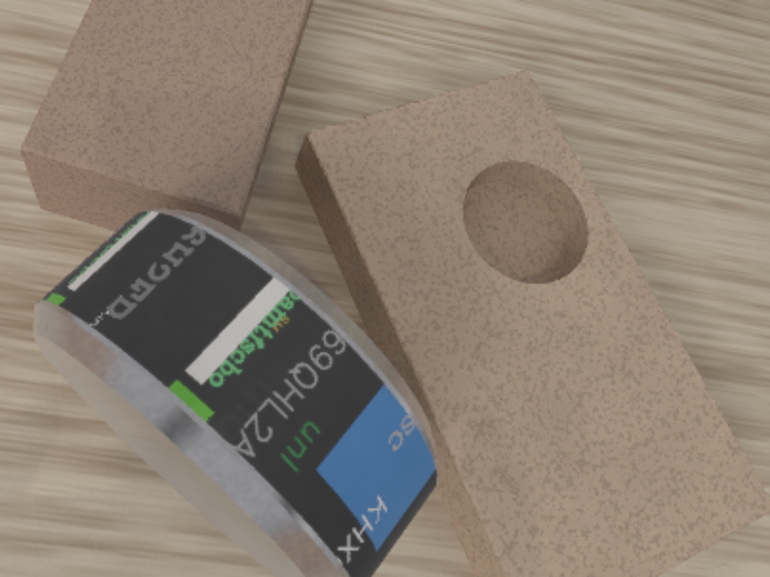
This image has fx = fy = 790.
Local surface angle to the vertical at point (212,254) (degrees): 66 degrees
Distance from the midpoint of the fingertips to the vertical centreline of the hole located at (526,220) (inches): 5 in
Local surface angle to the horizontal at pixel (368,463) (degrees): 38 degrees
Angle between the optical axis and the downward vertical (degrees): 24 degrees
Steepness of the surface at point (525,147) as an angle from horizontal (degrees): 0 degrees
